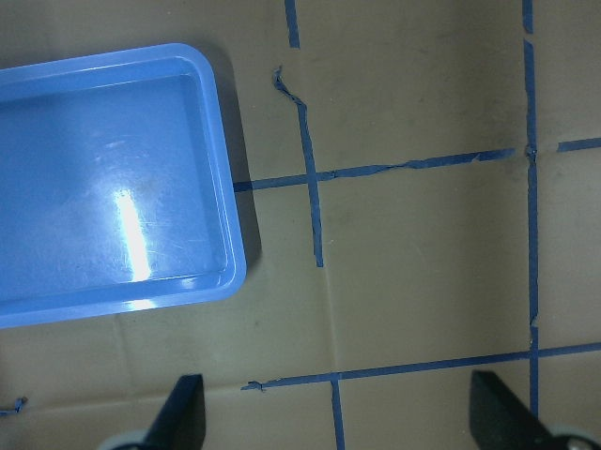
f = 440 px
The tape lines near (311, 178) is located 32.9 centimeters from the end effector's fingertips.
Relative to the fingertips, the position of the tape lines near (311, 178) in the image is higher.
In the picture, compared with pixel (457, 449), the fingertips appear higher.
